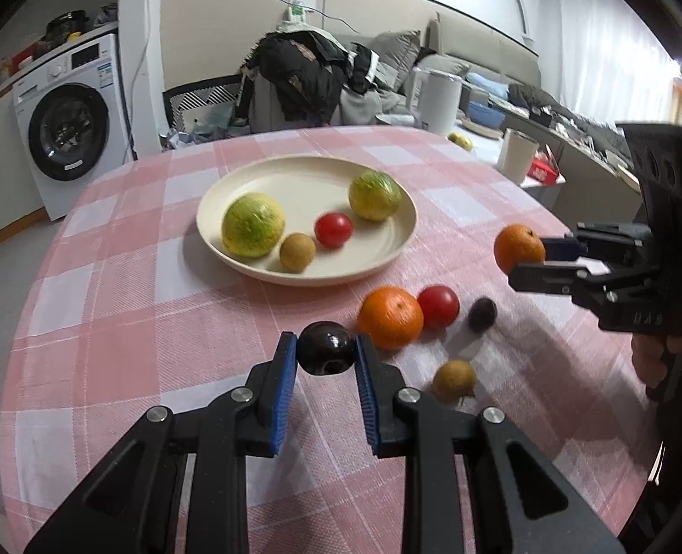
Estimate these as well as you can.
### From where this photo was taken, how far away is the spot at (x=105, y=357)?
5.5 inches

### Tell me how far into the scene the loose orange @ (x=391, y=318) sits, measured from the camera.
6.2 inches

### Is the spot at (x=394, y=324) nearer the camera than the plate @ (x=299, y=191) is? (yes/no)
Yes

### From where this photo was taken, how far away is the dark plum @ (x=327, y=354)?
4.4 inches

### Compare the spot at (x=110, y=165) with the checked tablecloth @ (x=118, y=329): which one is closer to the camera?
The checked tablecloth @ (x=118, y=329)

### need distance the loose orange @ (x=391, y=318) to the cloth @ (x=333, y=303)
2.1 inches

